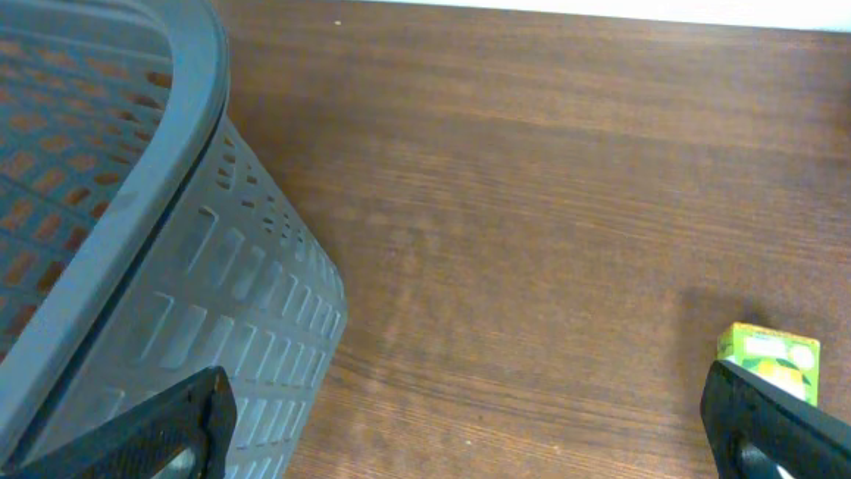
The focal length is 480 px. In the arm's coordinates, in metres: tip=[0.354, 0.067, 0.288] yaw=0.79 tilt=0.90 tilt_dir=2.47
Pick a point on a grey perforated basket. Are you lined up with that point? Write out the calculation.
Grey perforated basket: at (168, 271)
Where the gripper would land if lowered vertically: (521, 432)
Offset right in the picture ~ -0.118 m
Offset up in the picture ~ 0.047 m
Picture right, in the arm's axes = (cos(yaw), sin(yaw)) = (cos(0.79), sin(0.79)) = (0.704, 0.710)
Picture up, in the arm's axes = (-sin(yaw), cos(yaw)) = (-0.710, 0.704)
Move = offset right * picture right + offset up * picture up = -0.118 * (0.704, 0.710) + 0.047 * (-0.710, 0.704) = (-0.116, -0.051) m
Target = tip + move = (0.354, 0.067) + (-0.116, -0.051) = (0.238, 0.016) m
Length of the move = sqrt((-0.116)**2 + (-0.051)**2) = 0.127 m
Lined up (within 0.02 m)? 0.127 >= 0.02, so no
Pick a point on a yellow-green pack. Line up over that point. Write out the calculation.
Yellow-green pack: at (779, 354)
Where the gripper would land if lowered vertically: (521, 432)
Offset right in the picture ~ 0.176 m
Offset up in the picture ~ 0.047 m
Picture right, in the arm's axes = (cos(yaw), sin(yaw)) = (cos(0.79), sin(0.79)) = (0.704, 0.710)
Picture up, in the arm's axes = (-sin(yaw), cos(yaw)) = (-0.710, 0.704)
Move = offset right * picture right + offset up * picture up = 0.176 * (0.704, 0.710) + 0.047 * (-0.710, 0.704) = (0.091, 0.158) m
Target = tip + move = (0.354, 0.067) + (0.091, 0.158) = (0.445, 0.225) m
Length of the move = sqrt(0.091**2 + 0.158**2) = 0.182 m
Lined up to begin with (within 0.02 m)? 0.182 >= 0.02, so no
